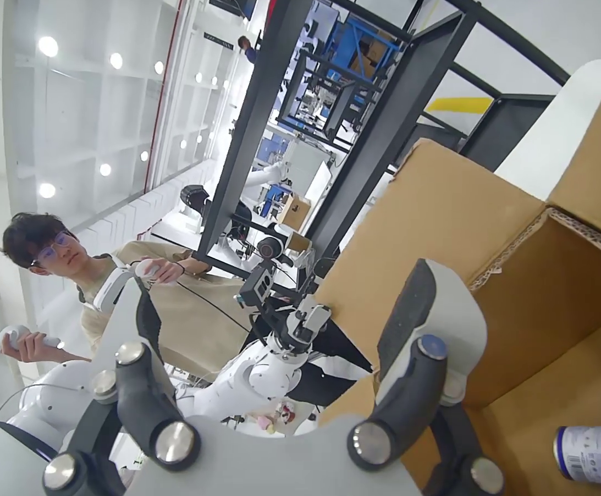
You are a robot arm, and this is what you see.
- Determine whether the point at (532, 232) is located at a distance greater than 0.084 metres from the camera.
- yes
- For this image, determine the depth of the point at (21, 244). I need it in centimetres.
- Roughly 72.9 centimetres.
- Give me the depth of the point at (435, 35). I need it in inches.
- It's roughly 25.4 inches from the lens.
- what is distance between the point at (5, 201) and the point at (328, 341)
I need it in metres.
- They're about 4.014 metres apart.
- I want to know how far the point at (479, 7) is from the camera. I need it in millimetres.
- Approximately 478 millimetres.
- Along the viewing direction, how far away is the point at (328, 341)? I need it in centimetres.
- 96.6 centimetres, roughly.
